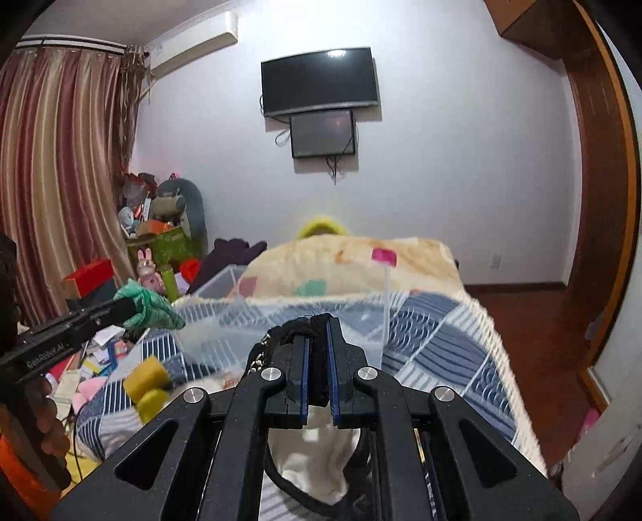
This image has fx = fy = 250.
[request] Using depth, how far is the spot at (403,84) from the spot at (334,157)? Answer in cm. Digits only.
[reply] 71
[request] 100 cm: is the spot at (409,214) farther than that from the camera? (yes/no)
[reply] yes
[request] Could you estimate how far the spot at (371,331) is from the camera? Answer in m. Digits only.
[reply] 0.31
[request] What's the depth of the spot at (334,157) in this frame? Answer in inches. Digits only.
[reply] 58
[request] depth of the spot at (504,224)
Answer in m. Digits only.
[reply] 1.38
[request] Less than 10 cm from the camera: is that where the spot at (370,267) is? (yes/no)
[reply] no
